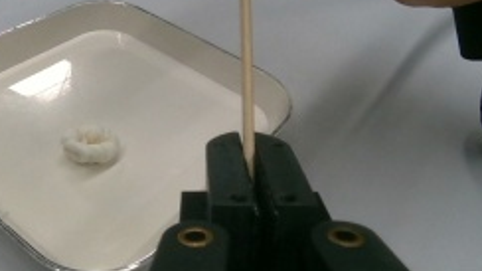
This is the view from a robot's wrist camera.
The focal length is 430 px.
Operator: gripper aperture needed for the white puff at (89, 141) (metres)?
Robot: 0.024 meters
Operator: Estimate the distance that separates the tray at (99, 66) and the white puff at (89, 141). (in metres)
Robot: 0.071 meters
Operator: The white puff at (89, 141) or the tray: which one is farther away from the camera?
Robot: The tray
